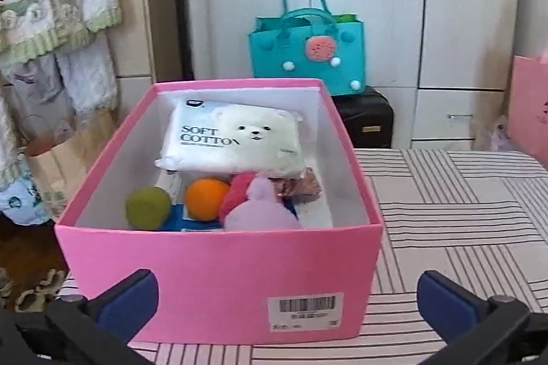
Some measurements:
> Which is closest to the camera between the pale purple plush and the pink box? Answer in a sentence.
Of the pale purple plush and the pink box, the lower depth value goes to the pink box.
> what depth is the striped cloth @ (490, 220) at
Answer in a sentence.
From where the picture was taken, the striped cloth @ (490, 220) is about 16.0 inches away.
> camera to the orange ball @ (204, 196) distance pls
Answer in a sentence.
Looking through the camera, the orange ball @ (204, 196) is about 14.4 inches away.
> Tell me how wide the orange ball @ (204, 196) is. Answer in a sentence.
Edge to edge, the orange ball @ (204, 196) spans 1.4 inches.
